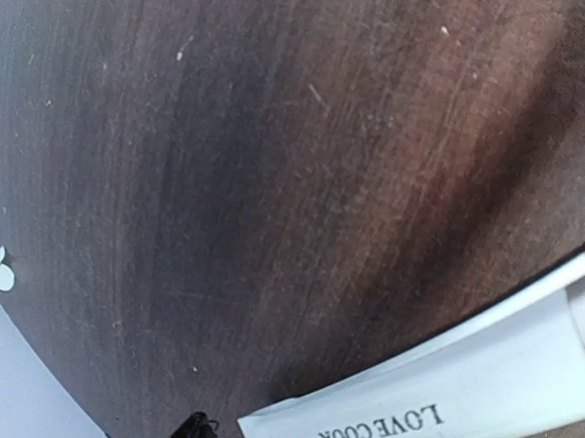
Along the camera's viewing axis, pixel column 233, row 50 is 11.7 cm out.
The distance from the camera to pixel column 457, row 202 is 9.3 cm.
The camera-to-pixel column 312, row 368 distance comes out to 12.8 cm.
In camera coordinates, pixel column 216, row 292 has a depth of 14.2 cm.
